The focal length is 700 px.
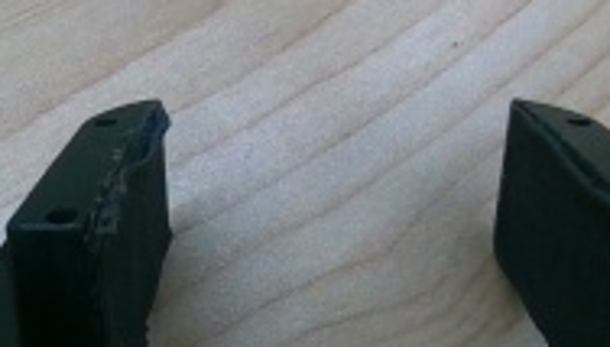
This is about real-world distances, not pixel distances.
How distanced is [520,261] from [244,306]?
0.129 feet

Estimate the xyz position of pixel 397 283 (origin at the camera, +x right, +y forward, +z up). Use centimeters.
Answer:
(1.4, 10.5, -1.6)

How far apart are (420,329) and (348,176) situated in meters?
0.03

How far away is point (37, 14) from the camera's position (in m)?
0.12

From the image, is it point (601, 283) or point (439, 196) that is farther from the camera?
point (439, 196)

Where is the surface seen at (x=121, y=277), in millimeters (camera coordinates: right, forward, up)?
(-20, 77, -11)

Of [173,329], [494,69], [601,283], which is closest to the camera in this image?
[601,283]

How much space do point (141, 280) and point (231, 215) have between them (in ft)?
0.09

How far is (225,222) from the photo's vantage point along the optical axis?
0.356 feet

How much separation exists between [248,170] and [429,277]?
1.29 inches

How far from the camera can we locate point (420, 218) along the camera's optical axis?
4.32 inches

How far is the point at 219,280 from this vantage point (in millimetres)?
104

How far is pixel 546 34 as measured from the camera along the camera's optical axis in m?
0.13

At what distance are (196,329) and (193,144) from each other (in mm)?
31

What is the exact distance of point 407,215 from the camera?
110 mm

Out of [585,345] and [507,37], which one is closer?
[585,345]

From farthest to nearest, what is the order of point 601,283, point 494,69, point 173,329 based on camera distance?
point 494,69
point 173,329
point 601,283

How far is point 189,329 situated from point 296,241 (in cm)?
2.1

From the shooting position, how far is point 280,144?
4.52 inches

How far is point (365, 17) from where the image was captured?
0.13 metres

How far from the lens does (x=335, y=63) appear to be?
12.3 centimetres

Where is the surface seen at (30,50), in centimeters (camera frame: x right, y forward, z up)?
(-4.8, 12.2, 2.2)

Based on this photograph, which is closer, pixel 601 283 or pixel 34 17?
pixel 601 283
